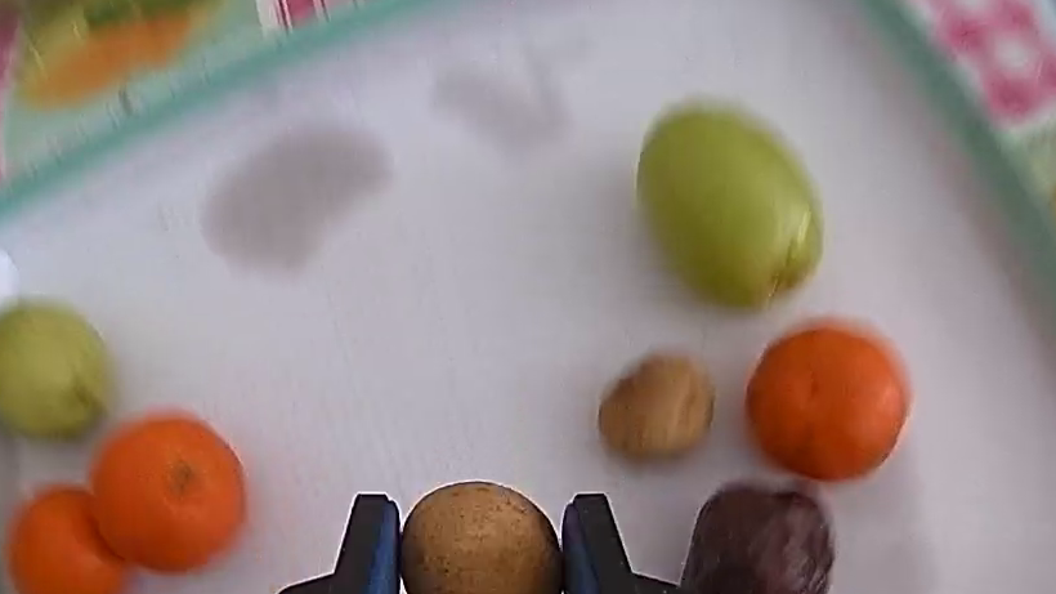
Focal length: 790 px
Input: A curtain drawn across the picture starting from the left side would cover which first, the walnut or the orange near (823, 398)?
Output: the walnut
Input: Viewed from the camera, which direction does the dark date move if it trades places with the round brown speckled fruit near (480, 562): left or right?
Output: left
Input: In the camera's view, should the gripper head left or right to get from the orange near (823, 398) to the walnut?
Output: left
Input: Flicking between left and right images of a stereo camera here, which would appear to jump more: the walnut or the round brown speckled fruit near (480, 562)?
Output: the round brown speckled fruit
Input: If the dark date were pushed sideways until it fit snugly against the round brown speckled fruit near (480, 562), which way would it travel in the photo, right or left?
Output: left
